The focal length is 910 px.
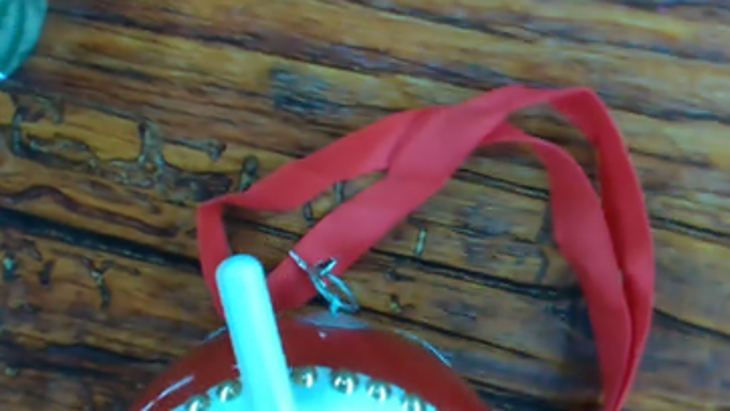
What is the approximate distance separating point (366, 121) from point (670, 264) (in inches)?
6.10

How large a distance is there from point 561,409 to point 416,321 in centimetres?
7.9

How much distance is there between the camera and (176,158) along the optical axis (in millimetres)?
419

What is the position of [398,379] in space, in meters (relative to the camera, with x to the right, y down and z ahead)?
(0.012, 0.063, 0.327)

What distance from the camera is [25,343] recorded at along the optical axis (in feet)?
1.38

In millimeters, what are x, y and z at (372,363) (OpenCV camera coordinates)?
(3, 58, 331)

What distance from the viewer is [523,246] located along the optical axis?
0.43 metres

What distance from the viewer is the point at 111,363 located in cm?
42.3

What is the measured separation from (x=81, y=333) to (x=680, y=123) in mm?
294

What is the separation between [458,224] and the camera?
0.42 metres

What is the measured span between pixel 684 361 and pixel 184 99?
10.30 inches

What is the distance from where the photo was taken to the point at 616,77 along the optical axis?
16.73 inches

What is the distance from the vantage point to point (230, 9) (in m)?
0.42

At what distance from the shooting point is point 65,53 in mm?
415

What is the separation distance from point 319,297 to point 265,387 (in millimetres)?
121

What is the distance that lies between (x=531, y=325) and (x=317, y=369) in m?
0.14

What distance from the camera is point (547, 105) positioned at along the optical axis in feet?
1.38

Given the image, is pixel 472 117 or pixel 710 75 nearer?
pixel 472 117

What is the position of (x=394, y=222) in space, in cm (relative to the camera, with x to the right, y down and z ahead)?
(1.3, 0.8, 41.5)

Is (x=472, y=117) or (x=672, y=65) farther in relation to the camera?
(x=672, y=65)
